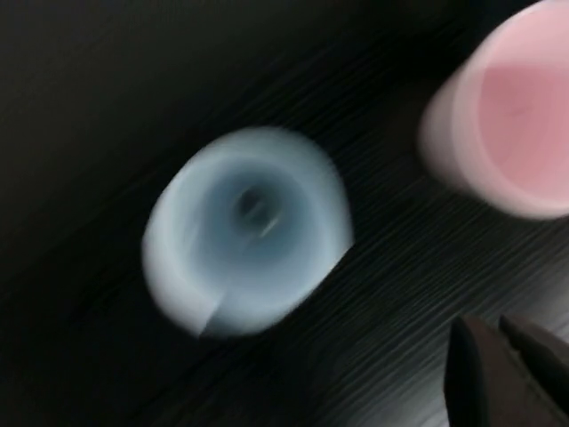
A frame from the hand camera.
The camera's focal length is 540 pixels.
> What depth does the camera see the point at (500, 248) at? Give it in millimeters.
301 mm.
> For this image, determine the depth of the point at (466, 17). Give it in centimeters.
29.9 cm.
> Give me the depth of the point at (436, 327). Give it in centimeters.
30.0 cm.
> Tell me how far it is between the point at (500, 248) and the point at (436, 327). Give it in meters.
0.057 m.
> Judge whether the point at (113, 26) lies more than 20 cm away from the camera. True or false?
True.
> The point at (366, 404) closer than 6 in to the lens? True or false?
False.
